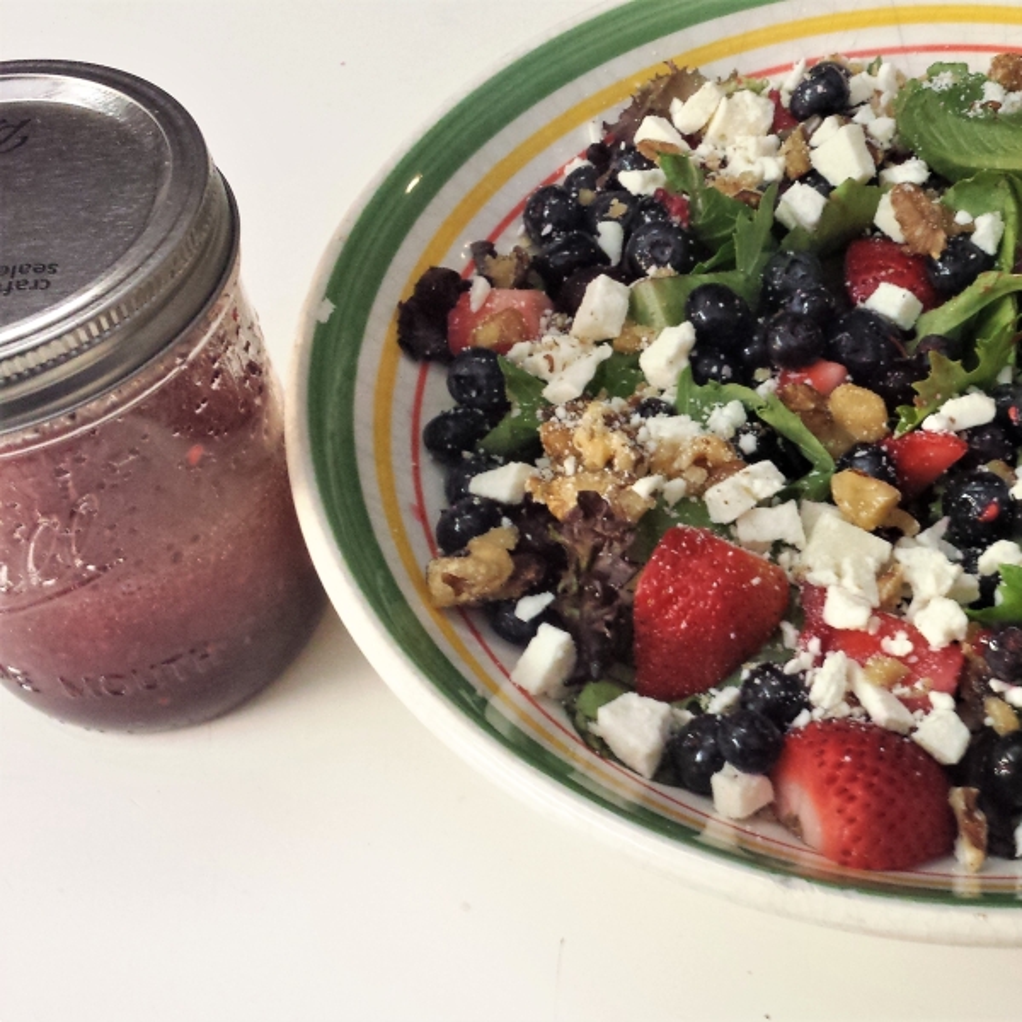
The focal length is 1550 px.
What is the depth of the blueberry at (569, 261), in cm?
43.1
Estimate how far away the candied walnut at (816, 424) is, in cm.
39.5
